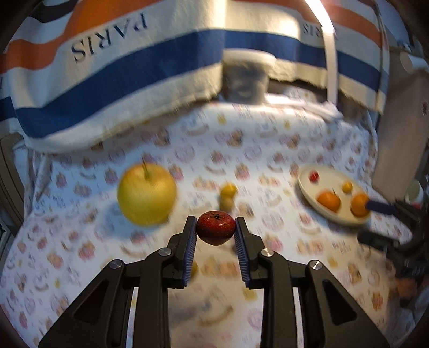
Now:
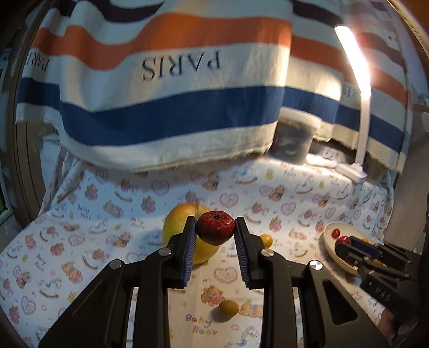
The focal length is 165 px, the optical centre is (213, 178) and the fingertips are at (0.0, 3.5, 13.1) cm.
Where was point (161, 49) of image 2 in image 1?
[87, 29]
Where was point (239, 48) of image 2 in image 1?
[164, 3]
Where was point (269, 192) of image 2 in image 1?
[226, 137]
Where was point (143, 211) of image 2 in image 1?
[107, 184]
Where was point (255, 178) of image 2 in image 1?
[206, 125]
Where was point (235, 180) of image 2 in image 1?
[185, 132]
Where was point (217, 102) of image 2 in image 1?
[148, 59]
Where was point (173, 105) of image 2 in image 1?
[106, 75]
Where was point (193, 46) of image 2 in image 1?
[118, 16]
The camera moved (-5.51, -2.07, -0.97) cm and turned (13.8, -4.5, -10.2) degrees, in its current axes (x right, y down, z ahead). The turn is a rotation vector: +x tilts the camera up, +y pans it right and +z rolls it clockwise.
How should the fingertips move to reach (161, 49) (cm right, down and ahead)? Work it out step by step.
In image 1: (87, 29)
Lens distortion: too large to triangulate
Depth by eye ~ 17.1 cm
Right of the camera ~ -7.4 cm
Down from the camera ~ -18.4 cm
From the fingertips = (right, down, depth) - fingertips = (-7.4, -18.4, 17.1) - (0.0, 3.5, 13.1) = (-7.4, -21.9, 4.0) cm
Between the fingers? no
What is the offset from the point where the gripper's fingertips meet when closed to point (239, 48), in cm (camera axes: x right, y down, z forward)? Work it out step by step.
In image 1: (164, 3)
Lens distortion: too large to triangulate
Depth by eye ~ 19.3 cm
Right of the camera ~ 4.0 cm
Down from the camera ~ -20.0 cm
From the fingertips = (right, down, depth) - fingertips = (4.0, -20.0, 19.3) - (0.0, 3.5, 13.1) = (4.0, -23.5, 6.2) cm
Between the fingers? no
